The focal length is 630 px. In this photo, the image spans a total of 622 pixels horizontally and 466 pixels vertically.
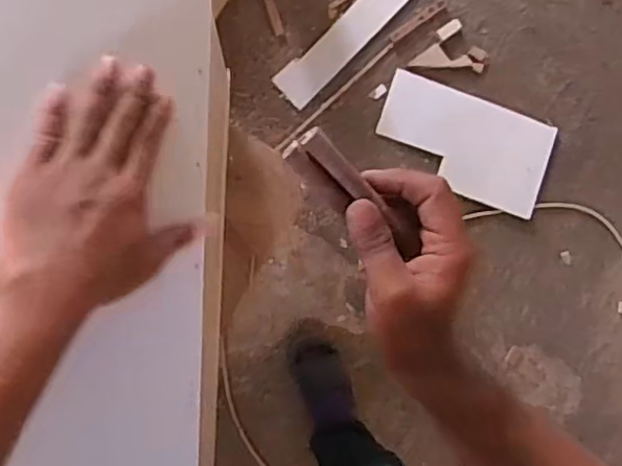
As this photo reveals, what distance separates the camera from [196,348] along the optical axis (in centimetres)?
48.6

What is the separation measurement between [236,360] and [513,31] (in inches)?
39.31

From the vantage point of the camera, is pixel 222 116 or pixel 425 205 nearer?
pixel 425 205

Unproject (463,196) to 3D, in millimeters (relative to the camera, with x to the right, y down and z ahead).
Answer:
(346, -81, 1422)

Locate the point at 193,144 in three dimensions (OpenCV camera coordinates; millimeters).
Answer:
(-92, -69, 498)

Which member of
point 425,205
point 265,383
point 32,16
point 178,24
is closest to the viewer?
point 425,205

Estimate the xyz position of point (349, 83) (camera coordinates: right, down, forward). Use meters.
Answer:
(0.086, -0.334, 1.409)

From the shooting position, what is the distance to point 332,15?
1.449m

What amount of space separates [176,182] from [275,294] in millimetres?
874

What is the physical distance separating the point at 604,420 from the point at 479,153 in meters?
0.650

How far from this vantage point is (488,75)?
1.526 meters

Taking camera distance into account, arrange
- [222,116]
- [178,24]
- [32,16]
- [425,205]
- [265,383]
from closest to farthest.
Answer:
[425,205] < [32,16] < [178,24] < [222,116] < [265,383]

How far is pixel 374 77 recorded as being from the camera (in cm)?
142.9

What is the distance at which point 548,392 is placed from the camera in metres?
1.369

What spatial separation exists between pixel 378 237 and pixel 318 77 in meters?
1.096

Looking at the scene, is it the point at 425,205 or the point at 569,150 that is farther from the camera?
the point at 569,150

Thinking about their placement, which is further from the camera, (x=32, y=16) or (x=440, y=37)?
(x=440, y=37)

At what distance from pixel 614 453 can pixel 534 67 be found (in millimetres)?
901

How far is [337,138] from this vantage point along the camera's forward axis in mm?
1448

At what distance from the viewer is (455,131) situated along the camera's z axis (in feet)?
4.681

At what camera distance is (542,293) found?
140.7 centimetres

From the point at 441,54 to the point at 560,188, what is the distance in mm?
432

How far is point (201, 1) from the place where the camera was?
20.01 inches
